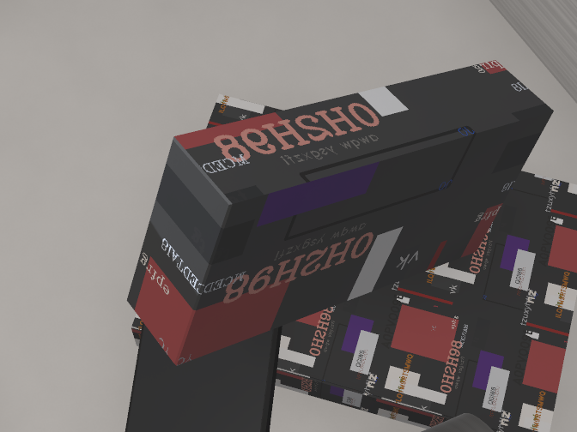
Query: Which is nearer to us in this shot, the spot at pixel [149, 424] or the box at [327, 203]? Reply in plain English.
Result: It's the box at [327, 203].
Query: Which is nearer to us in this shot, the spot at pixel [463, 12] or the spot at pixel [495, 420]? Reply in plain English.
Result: It's the spot at pixel [495, 420].
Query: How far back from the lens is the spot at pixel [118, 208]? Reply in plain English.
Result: About 614 mm.
